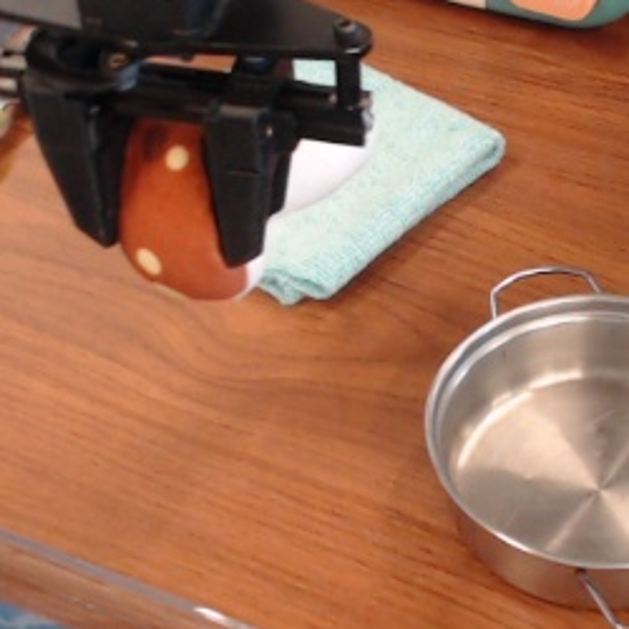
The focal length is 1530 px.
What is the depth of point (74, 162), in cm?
37.6
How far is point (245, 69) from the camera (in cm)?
36.0
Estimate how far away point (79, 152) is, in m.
0.373
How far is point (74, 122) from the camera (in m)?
0.366
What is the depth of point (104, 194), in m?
0.389
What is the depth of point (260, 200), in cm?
37.4
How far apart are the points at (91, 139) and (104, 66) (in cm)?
1.8
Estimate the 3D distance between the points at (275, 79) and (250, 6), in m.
0.018
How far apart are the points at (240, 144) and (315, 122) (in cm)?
1.9
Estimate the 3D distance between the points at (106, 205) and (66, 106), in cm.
3.5
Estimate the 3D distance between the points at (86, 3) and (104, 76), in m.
0.025
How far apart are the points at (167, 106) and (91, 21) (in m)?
0.030
